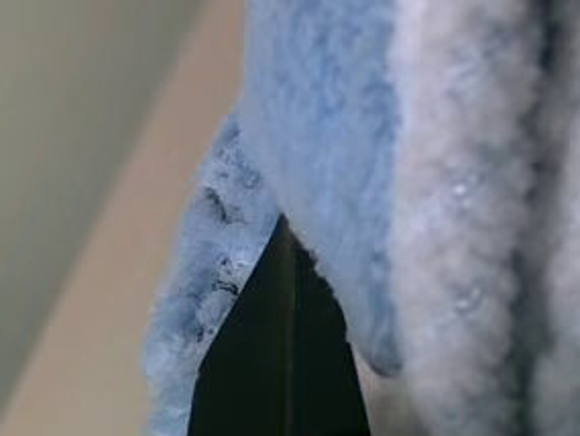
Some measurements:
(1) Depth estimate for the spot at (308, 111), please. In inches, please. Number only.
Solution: 2.7
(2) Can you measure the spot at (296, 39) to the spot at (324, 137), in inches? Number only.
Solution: 0.4
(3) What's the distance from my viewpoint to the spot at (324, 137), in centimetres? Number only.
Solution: 6.7
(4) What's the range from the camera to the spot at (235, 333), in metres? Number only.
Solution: 0.072
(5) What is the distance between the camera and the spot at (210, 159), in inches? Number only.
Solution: 4.9
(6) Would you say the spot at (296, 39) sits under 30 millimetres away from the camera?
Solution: no
